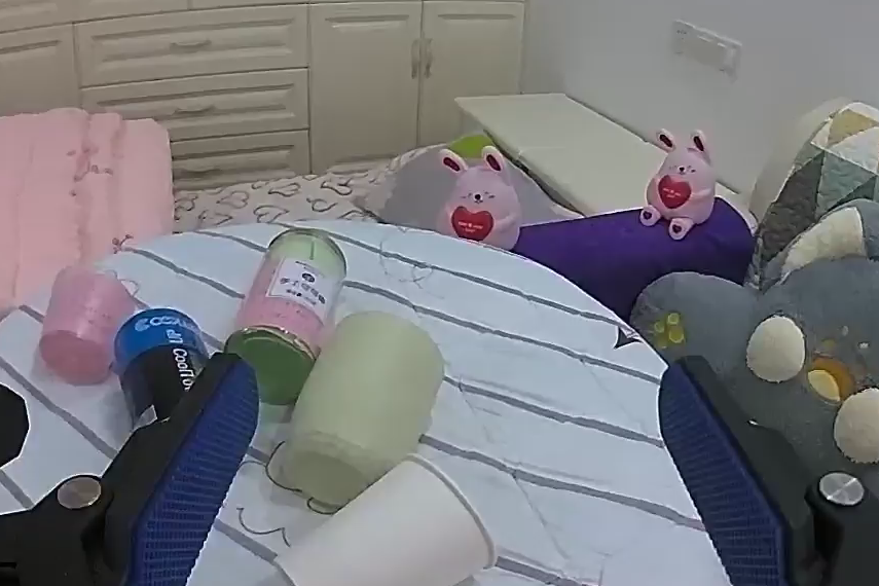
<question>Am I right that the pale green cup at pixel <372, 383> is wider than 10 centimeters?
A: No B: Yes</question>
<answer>A: No</answer>
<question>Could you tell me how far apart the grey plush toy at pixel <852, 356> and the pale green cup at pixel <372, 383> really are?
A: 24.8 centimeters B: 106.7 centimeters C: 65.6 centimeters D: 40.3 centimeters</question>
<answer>C: 65.6 centimeters</answer>
